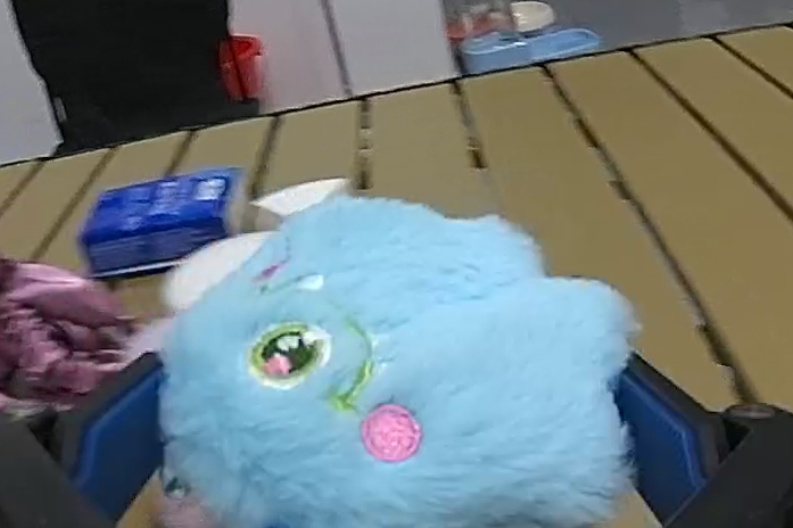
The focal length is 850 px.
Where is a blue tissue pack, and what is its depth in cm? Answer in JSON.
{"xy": [139, 228], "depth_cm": 37.4}
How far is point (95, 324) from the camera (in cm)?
28.3
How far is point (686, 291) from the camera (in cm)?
29.0
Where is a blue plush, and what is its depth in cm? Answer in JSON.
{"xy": [386, 402], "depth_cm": 11.3}
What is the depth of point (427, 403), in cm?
11.3
